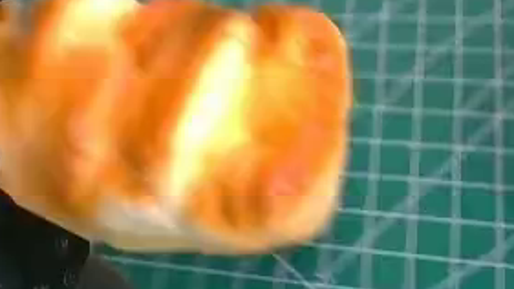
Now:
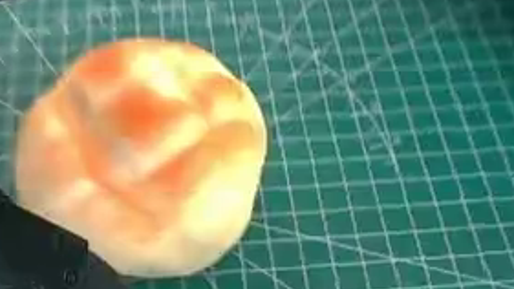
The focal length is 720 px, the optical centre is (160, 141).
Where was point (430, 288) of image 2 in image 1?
out of view
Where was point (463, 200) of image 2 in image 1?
out of view
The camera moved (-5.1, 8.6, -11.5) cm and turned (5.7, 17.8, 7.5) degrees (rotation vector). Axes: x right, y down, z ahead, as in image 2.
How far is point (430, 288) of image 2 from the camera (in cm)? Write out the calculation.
Match in image 1: out of view, so can't triangulate
Depth: about 22.5 cm
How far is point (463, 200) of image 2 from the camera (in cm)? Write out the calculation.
Match in image 1: out of view, so can't triangulate
Depth: about 24.2 cm
